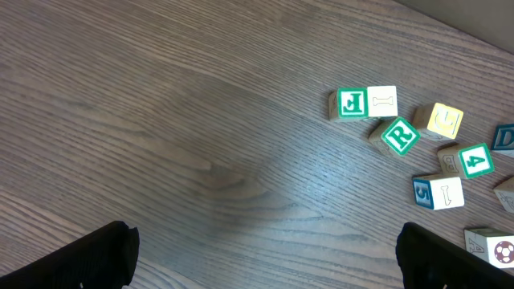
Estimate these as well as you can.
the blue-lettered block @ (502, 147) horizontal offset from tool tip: right 26.0cm
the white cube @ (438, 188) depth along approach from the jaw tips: 14.0cm
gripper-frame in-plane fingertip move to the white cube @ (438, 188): right 17.9cm; down 7.7cm
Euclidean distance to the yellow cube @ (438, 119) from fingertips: 25.1cm
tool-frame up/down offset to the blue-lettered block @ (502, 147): down 5.0cm
